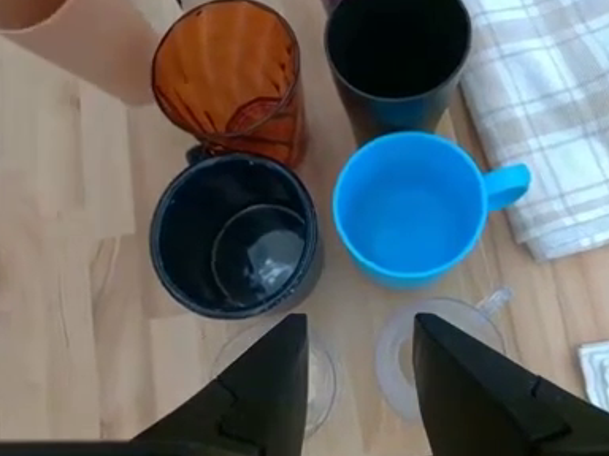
Give me the depth of pixel (30,317). Round it.
=> Around 46 centimetres.
For this photo, is pixel (362,260) or pixel (195,426) closer to the camera?
=> Pixel (195,426).
distance from camera to pixel (260,333)? Round it.
=> Around 42 centimetres.
If you measured straight from pixel (576,95) to pixel (30,317) with a ruler, what would you get? Round it.
=> Around 49 centimetres.
Please tell me the depth of pixel (576,95) as seen from the camera. Round it.
=> Around 39 centimetres.
How far is pixel (593,344) from me, looking through this camera? Round it.
=> Around 38 centimetres.
how far away is pixel (216,368) from the camera in this shot
Round it.
=> Around 42 centimetres.
need distance pixel (195,426) to pixel (362,260)
Round it.
=> Around 23 centimetres.
